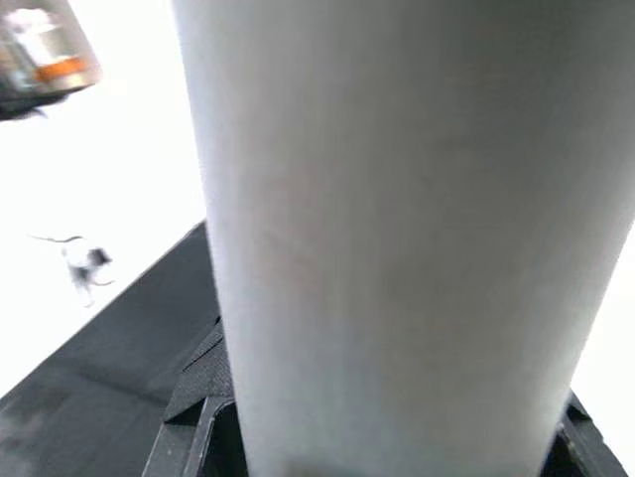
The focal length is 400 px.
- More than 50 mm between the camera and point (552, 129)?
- no
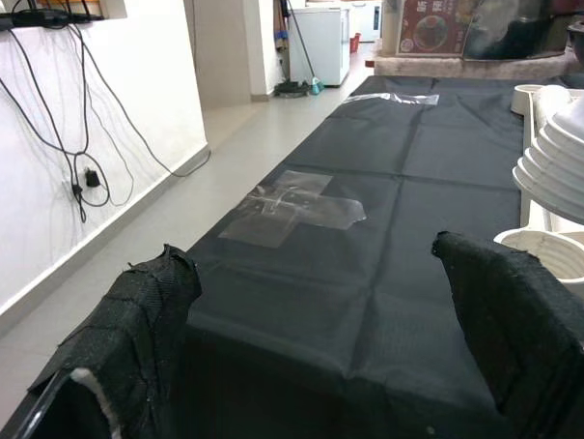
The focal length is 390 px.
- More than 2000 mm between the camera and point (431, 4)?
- no
